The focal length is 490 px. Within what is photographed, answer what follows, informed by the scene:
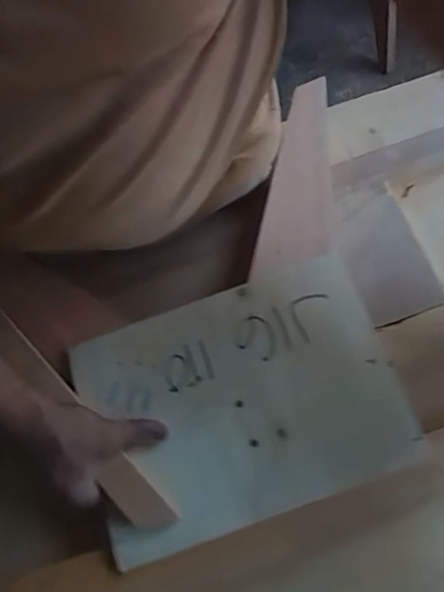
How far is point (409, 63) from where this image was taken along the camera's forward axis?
1.551 m

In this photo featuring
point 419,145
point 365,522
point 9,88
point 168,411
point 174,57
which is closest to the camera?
point 9,88

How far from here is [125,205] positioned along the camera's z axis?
0.320 metres

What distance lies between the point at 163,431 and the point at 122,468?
1.85 inches

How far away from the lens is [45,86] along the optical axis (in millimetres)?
220

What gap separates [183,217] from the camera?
1.314ft

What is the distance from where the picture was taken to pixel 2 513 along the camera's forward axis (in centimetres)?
43.2

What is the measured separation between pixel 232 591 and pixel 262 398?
157 millimetres

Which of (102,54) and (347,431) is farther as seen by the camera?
(347,431)

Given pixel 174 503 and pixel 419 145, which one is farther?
pixel 419 145

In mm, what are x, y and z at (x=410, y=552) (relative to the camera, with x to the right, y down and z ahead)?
(156, 213, 408)

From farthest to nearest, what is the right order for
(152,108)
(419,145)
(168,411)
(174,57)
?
(419,145), (168,411), (152,108), (174,57)

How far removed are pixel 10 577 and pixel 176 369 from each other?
22.3 centimetres

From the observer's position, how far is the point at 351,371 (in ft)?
1.483

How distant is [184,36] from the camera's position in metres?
0.225

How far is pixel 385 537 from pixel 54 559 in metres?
0.278

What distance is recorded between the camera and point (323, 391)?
1.469 feet

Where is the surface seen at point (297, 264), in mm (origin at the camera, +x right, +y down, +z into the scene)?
(76, -32, 494)

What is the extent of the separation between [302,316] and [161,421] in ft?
0.541

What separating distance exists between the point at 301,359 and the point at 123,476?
0.191 metres

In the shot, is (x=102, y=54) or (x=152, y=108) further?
(x=152, y=108)

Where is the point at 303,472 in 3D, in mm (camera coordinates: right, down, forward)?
(70, 151, 422)

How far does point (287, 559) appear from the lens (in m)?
0.396
